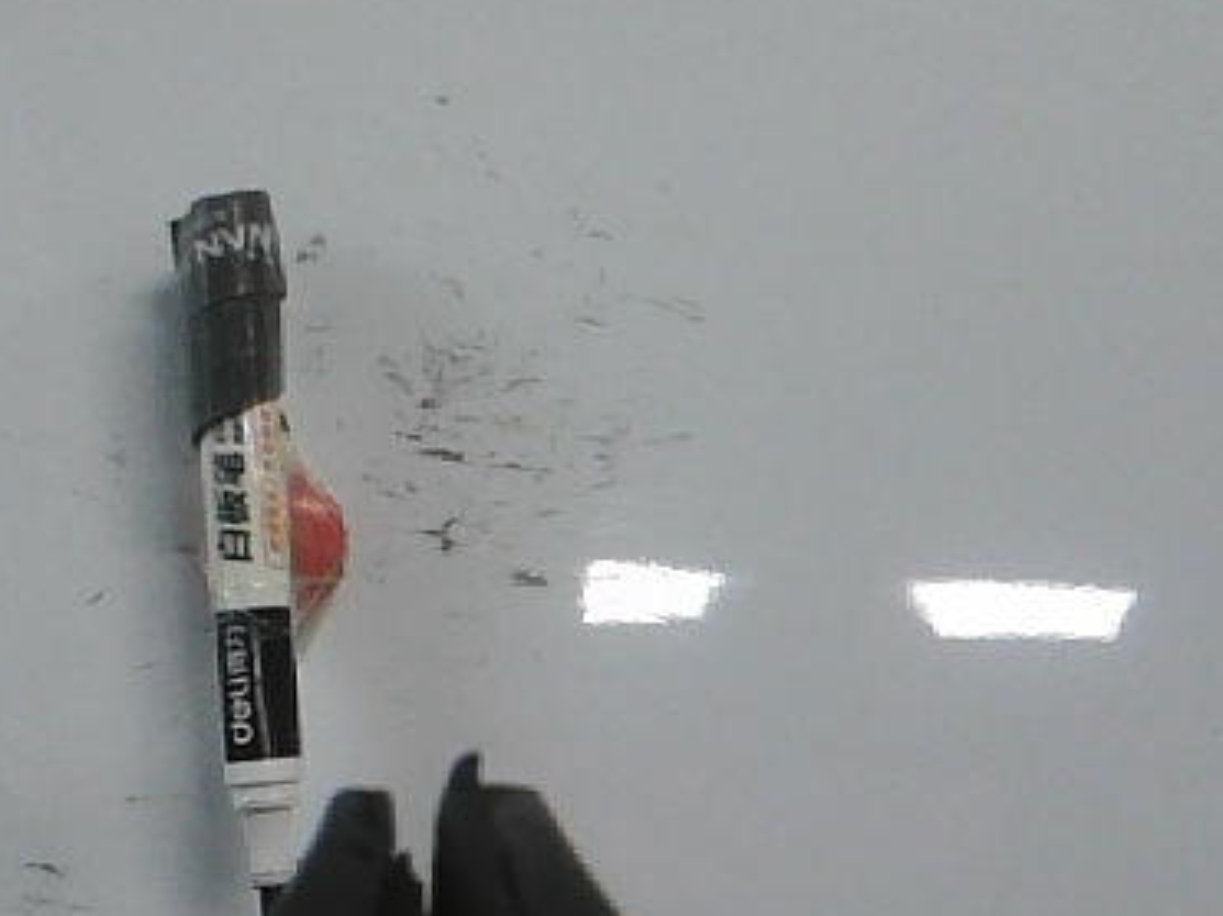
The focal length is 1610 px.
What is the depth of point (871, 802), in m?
0.316
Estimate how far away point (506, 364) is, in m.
0.329
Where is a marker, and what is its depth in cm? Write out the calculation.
Position in the image: (225, 245)
Endpoints: (206, 554), (295, 545)
Size in the image = sqrt((295 - 206)^2 + (554 - 545)^2) = 89 px
Physical size ≈ 1.6 cm
Distance = focal length * physical size / size in the image = 1610 * 1.6 / 89 = 28.9 cm
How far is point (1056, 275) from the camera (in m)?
0.328
